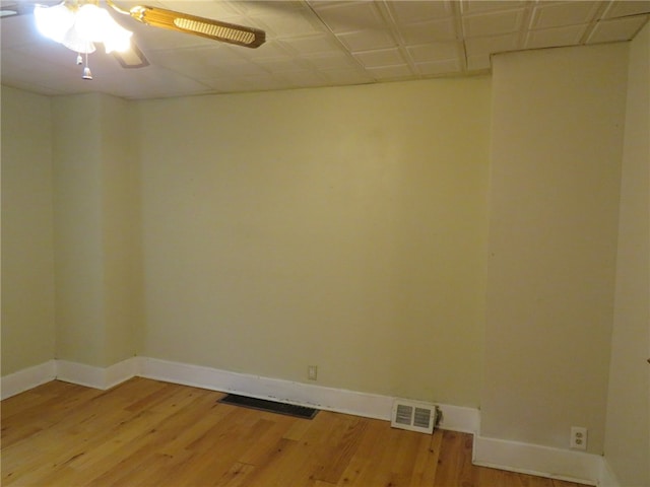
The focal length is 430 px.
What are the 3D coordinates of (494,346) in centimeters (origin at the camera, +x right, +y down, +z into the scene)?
(99, 61, 250)

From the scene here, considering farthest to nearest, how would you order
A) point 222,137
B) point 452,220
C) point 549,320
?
point 222,137 > point 452,220 > point 549,320

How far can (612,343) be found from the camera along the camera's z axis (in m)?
2.28

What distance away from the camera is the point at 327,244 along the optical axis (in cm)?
313

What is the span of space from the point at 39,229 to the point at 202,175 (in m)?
1.42

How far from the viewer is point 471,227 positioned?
110 inches

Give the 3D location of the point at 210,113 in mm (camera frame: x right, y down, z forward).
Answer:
(-908, -1038, 3383)

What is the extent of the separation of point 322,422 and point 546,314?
65.0 inches

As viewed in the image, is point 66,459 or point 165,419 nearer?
point 66,459

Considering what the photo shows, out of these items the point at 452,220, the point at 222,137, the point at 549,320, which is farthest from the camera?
the point at 222,137

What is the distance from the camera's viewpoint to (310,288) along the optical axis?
10.5 ft

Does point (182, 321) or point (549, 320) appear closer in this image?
point (549, 320)

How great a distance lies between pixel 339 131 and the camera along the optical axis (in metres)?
3.06

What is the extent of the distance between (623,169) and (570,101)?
450mm

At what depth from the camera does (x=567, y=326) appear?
2.37 metres

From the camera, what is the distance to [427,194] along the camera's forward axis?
9.46 feet

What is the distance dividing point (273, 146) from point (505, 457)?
8.42 ft

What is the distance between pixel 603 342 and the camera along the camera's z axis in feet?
7.58

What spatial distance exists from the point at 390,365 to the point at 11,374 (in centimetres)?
293

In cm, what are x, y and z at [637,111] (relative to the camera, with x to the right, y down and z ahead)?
(151, -64, 206)

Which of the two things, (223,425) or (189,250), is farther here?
(189,250)

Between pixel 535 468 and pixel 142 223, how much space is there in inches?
133

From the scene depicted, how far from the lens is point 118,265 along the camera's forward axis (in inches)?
141
